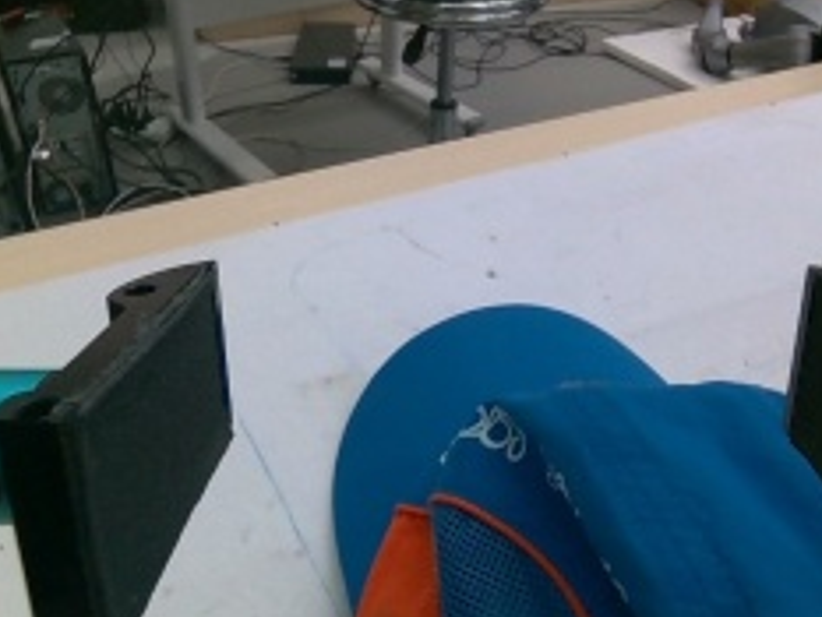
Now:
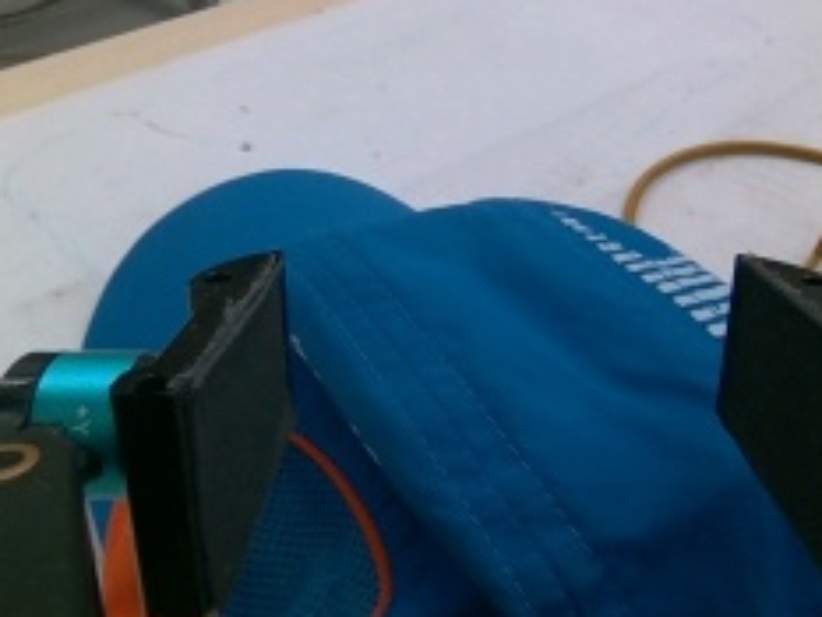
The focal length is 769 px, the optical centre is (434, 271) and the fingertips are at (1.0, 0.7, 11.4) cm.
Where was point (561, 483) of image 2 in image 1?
out of view
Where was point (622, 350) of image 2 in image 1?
out of view
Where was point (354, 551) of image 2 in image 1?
out of view
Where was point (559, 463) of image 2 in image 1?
out of view
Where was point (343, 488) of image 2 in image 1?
[578, 610]
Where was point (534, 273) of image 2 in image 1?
[769, 462]
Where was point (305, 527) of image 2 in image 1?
out of view
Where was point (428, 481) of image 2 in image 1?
out of view
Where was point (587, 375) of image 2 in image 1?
[811, 566]
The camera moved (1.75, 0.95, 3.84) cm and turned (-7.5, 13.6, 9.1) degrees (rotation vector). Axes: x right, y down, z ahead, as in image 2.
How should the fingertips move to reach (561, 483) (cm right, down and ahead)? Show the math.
Same point in image 1: out of view, so can't triangulate
Depth: about 11.4 cm
Right of the camera = (x - centre x) * depth / focal length = (561 - 434) * 11.4 / 769 = 1.9 cm
Down from the camera = (y - centre y) * depth / focal length = (483 - 271) * 11.4 / 769 = 3.1 cm
From the fingertips = (right, down, depth) - fingertips = (1.9, 3.1, 11.4) - (1.0, 0.7, 11.4) = (0.9, 2.4, 0.0) cm
Between the fingers? no
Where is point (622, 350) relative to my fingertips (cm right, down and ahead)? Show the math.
Same point in image 1: out of view, so can't triangulate
Depth: about 13.7 cm
Right of the camera = (x - centre x) * depth / focal length = (622 - 434) * 13.7 / 769 = 3.3 cm
Down from the camera = (y - centre y) * depth / focal length = (350 - 271) * 13.7 / 769 = 1.4 cm
From the fingertips = (right, down, depth) - fingertips = (3.3, 1.4, 13.7) - (1.0, 0.7, 11.4) = (2.3, 0.7, 2.3) cm
Between the fingers? no
